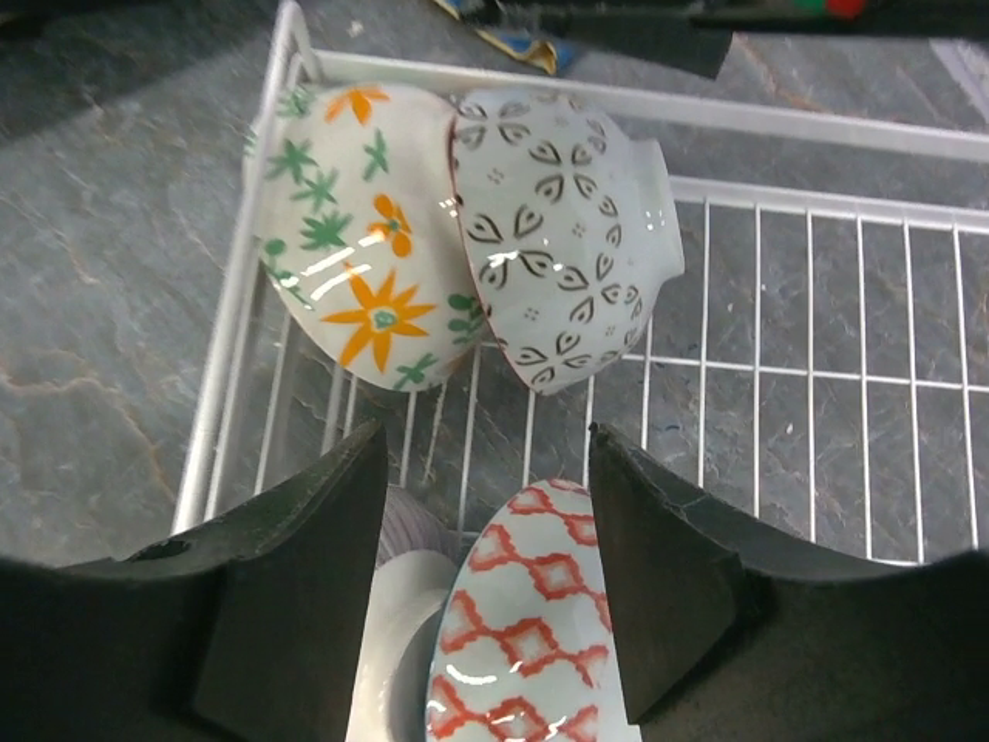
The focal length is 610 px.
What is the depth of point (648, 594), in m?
0.09
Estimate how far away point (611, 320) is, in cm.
19.8
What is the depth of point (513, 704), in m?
0.16
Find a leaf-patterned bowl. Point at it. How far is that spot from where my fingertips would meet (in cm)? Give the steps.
Where the fingertips would meet: at (486, 441), depth: about 14.9 cm
Leaf-patterned bowl: at (567, 212), depth: about 18.1 cm
Ahead = object depth - fingertip depth = 18.1 - 14.9 = 3.2 cm
Right of the fingertips: about 2.4 cm
Down from the fingertips: about -6.5 cm
Distance = sqrt(ahead^2 + right^2 + down^2) = sqrt(3.2^2 + 2.4^2 + (-6.5)^2) = 7.6 cm
